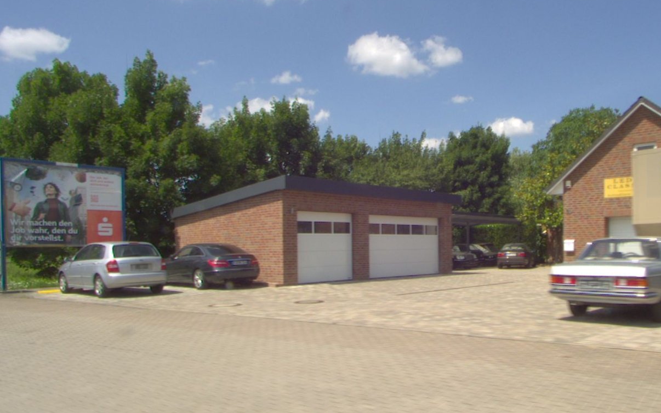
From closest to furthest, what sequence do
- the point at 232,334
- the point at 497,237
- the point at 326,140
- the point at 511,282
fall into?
the point at 232,334, the point at 511,282, the point at 326,140, the point at 497,237

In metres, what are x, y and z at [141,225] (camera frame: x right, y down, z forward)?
(-7.63, 0.79, 23.11)

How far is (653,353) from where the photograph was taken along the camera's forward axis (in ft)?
19.6

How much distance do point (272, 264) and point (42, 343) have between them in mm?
9516

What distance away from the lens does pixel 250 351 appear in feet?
23.6

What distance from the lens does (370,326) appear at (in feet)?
28.4

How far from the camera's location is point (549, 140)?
230 ft

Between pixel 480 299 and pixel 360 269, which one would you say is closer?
pixel 480 299

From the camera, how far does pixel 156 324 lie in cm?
992

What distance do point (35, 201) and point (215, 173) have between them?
7.17 meters

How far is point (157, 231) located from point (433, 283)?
1264 centimetres

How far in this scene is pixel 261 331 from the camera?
8775 mm

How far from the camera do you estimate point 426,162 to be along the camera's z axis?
33.9 m

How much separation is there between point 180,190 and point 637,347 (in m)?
19.2

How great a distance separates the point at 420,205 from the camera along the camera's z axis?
72.0 ft

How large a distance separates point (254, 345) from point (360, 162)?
30.9 m

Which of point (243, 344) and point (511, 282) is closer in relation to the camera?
point (243, 344)

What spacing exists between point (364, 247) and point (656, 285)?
12751 mm

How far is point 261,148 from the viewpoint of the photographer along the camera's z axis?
1097 inches

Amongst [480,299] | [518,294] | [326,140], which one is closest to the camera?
[480,299]

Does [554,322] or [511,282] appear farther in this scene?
[511,282]

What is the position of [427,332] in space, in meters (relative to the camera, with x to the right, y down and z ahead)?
(1.46, 1.82, 7.92)

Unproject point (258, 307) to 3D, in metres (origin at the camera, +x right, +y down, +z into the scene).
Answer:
(-1.57, 2.15, 12.01)
